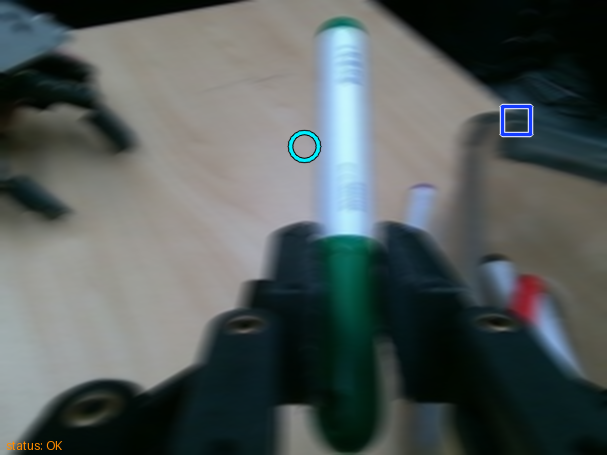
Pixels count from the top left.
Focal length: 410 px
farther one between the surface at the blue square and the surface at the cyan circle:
The surface at the cyan circle.
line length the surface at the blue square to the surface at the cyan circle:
19.7 centimeters.
